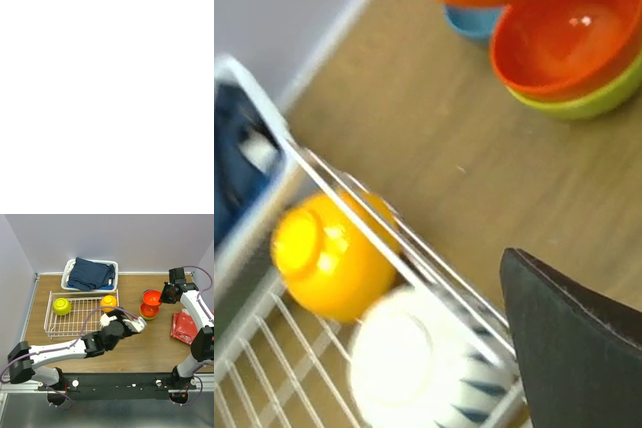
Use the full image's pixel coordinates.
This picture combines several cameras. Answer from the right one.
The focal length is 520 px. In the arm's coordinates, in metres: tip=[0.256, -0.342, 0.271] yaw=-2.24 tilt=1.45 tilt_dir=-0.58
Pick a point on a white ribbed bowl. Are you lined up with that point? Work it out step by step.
White ribbed bowl: pixel (426, 369)
Where the gripper would land if lowered vertically: (607, 392)
Error right in the image ≈ -0.075 m
Error up in the image ≈ 0.007 m
Image right, in the arm's axes = (cos(yaw), sin(yaw)) = (cos(-2.24), sin(-2.24)) = (-0.620, -0.784)
Image up, in the arm's axes = (-sin(yaw), cos(yaw)) = (0.784, -0.620)
Move = error right * image right + error up * image up = -0.075 * (-0.620, -0.784) + 0.007 * (0.784, -0.620) = (0.052, 0.054) m
New position = tip + move = (0.256, -0.342) + (0.052, 0.054) = (0.308, -0.288) m
Distance to move = sqrt(0.052^2 + 0.054^2) = 0.075 m
Lined up (within 0.02 m)? 0.075 >= 0.02, so no
